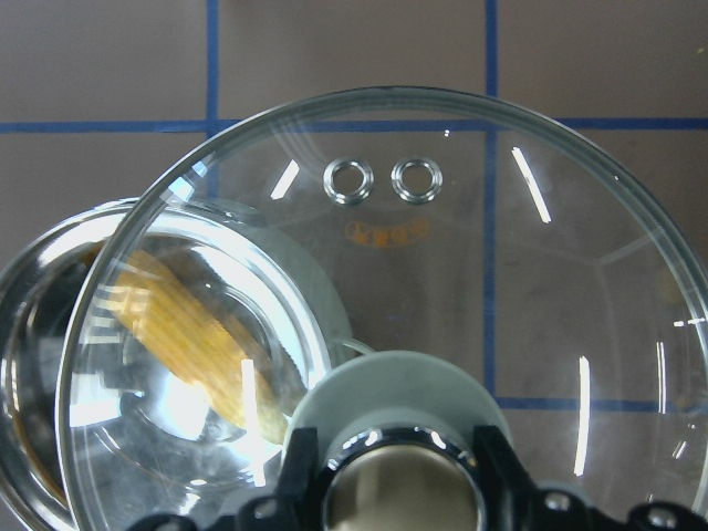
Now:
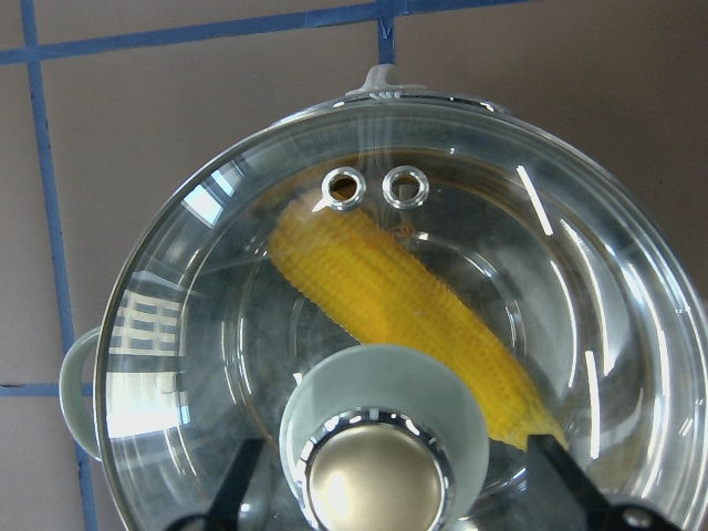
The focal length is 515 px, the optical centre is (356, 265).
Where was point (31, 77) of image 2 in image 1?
out of view
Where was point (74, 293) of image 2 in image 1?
out of view
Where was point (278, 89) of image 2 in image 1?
[133, 171]
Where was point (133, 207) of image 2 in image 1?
[18, 247]
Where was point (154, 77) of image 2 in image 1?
[43, 155]
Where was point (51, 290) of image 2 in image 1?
out of view
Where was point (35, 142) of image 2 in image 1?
out of view
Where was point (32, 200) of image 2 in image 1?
out of view
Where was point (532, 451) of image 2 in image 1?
on the gripper
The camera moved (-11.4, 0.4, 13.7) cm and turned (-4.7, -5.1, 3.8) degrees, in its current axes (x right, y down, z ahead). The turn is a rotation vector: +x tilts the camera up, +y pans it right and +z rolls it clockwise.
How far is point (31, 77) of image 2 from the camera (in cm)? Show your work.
In image 1: out of view, so can't triangulate
Depth by eye ≈ 35.6 cm
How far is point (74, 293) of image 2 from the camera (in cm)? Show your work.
In image 1: out of view, so can't triangulate
Depth by eye ≈ 37.0 cm
